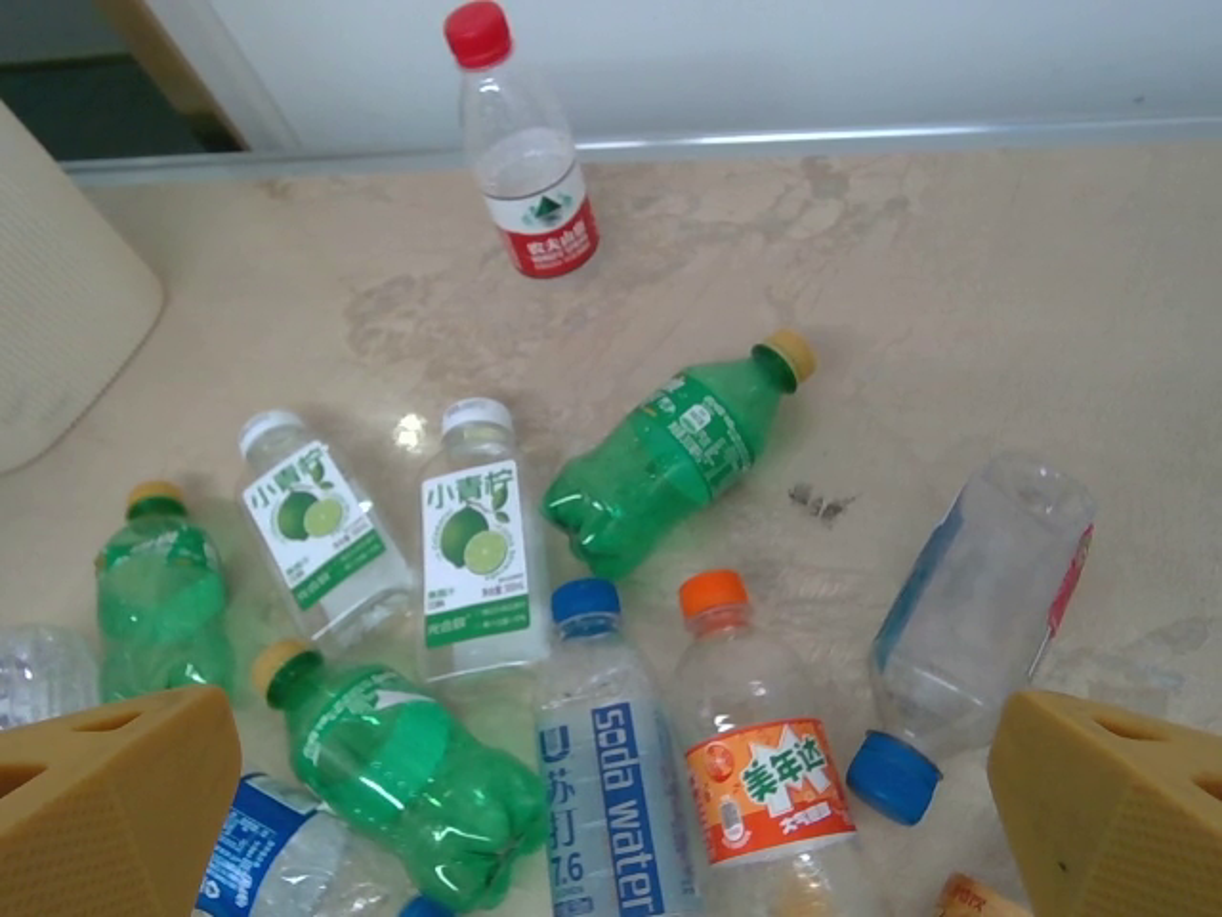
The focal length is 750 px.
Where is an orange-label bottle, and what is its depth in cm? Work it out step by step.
Pixel: (766, 782)
Edges: (698, 804), (836, 774)
Size in pixels = sqrt((836 - 698)^2 + (804 - 774)^2) = 141 px
Actual size ≈ 5.3 cm
Depth = focal length * actual size / size in pixels = 750 * 5.3 / 141 = 28.2 cm
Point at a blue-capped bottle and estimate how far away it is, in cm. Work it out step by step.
Pixel: (617, 845)
Edges: (540, 756), (669, 743)
Size in pixels = sqrt((669 - 540)^2 + (756 - 743)^2) = 130 px
Actual size ≈ 5.2 cm
Depth = focal length * actual size / size in pixels = 750 * 5.2 / 130 = 30.0 cm
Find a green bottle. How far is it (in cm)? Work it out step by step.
Pixel: (697, 430)
Edges: (570, 542), (805, 341)
Size in pixels = sqrt((805 - 570)^2 + (542 - 341)^2) = 309 px
Actual size ≈ 15.9 cm
Depth = focal length * actual size / size in pixels = 750 * 15.9 / 309 = 38.6 cm
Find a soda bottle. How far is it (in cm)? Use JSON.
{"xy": [978, 610], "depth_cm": 29.9}
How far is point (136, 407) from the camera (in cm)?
54.0
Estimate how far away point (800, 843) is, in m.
0.263
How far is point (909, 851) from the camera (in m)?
0.302
